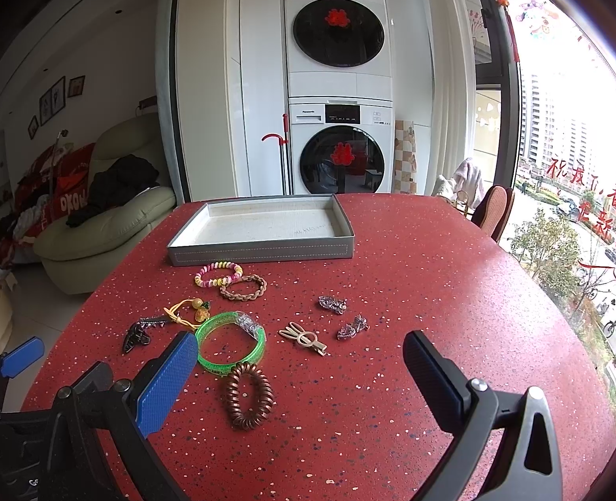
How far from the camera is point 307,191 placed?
1.42 m

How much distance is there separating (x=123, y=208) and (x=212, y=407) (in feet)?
3.54

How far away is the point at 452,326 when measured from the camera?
0.23 meters

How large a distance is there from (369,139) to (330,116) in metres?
0.26

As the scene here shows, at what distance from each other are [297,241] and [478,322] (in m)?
0.27

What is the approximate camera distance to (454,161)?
1.04m

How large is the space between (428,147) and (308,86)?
891 mm

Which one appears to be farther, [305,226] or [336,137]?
[336,137]

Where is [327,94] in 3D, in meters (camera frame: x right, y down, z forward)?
(0.112, -0.852, 1.130)

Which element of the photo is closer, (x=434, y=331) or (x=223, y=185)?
(x=434, y=331)

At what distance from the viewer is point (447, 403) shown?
0.200 ft

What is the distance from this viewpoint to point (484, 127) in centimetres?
169.7

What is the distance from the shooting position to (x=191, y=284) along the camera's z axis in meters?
0.31

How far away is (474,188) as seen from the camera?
81.5cm

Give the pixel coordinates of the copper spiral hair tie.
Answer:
(248, 396)

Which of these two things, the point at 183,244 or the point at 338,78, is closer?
the point at 183,244

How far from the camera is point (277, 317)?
0.850 ft

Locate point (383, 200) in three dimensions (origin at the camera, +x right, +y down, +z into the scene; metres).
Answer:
(0.191, -0.129, 0.591)
